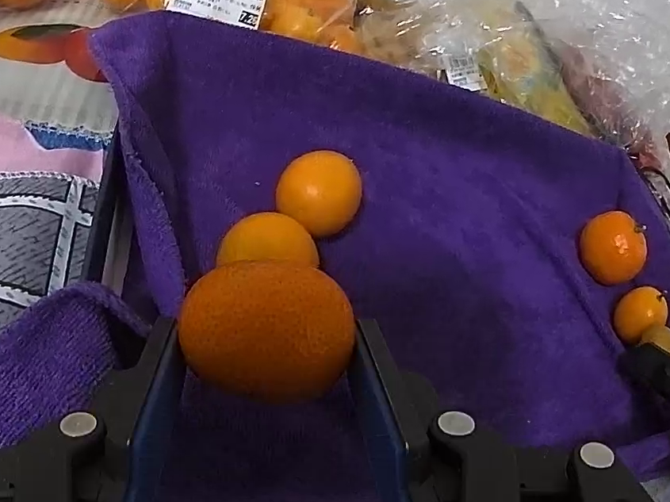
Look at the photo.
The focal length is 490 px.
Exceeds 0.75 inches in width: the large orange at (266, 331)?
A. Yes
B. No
A
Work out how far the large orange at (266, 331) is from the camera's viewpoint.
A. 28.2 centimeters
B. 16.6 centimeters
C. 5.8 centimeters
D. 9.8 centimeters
D
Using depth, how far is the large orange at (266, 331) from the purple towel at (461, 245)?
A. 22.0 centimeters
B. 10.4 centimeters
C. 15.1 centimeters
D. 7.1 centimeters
C
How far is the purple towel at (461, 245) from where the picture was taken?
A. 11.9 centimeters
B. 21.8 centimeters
B
